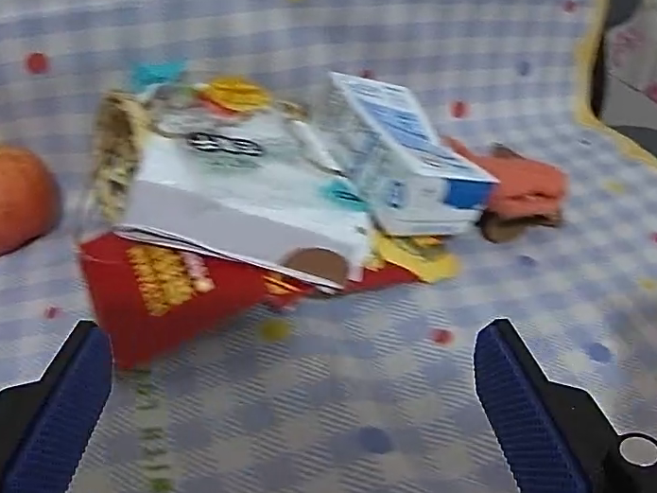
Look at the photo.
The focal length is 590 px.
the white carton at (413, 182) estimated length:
114 mm.
